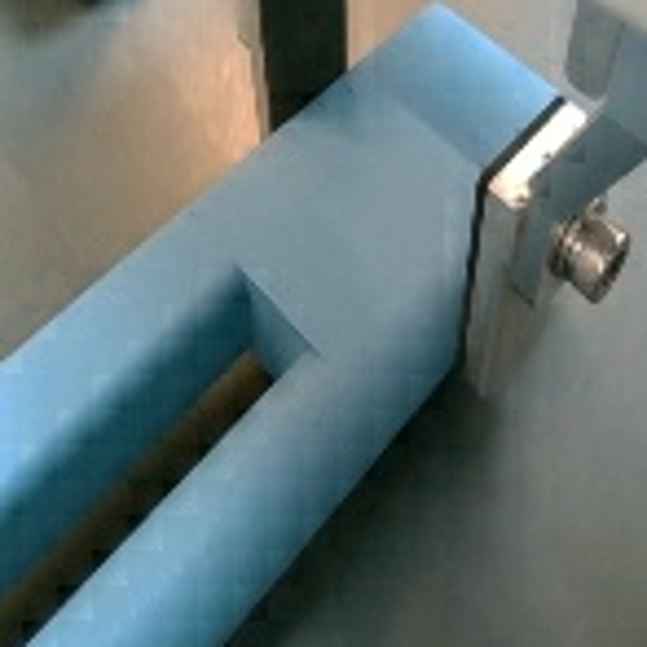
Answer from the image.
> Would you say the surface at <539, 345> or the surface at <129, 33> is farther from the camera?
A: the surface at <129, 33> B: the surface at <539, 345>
A
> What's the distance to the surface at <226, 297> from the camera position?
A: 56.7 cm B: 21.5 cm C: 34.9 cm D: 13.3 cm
D
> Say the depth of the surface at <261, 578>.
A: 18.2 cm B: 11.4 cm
B
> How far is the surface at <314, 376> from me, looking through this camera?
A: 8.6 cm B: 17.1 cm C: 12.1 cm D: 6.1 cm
C
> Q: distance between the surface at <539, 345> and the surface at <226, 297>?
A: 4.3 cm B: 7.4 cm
B
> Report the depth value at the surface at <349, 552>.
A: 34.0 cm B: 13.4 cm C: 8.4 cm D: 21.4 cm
B
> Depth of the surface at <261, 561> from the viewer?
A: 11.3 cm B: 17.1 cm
A
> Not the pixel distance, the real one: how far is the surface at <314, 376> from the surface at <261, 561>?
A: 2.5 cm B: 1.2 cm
A
